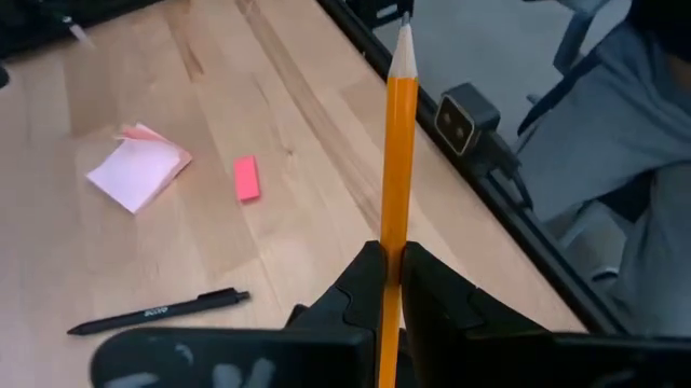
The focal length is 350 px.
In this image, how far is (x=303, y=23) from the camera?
0.448m

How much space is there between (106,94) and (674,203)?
0.861 metres

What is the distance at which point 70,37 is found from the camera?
0.478 meters

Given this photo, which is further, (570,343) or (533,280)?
(533,280)

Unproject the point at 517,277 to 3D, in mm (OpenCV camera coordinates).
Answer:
(131, 62, 270)

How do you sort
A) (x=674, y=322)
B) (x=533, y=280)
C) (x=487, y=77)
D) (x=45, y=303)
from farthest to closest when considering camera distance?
1. (x=487, y=77)
2. (x=674, y=322)
3. (x=45, y=303)
4. (x=533, y=280)

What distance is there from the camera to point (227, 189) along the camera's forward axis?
0.333 m

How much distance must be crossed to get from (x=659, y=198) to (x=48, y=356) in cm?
84.9

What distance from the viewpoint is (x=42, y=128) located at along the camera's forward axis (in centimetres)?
39.7

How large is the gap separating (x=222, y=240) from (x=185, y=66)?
249 millimetres

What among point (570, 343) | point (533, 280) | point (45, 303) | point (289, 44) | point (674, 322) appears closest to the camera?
point (570, 343)

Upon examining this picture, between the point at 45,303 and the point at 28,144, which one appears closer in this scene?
the point at 45,303

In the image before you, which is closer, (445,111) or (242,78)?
(445,111)

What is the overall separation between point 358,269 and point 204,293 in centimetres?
24.5

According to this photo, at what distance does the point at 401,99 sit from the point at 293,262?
22.8 cm

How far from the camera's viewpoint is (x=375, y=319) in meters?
0.062

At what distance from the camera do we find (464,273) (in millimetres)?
275

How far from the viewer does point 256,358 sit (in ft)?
0.117

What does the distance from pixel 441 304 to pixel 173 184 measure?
337 millimetres

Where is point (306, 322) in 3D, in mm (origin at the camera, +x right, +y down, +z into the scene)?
(-7, 21, 59)

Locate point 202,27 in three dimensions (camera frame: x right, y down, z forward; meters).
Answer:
(-0.195, -0.228, 0.463)

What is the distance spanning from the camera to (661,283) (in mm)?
560

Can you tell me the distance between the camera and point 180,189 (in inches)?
13.31
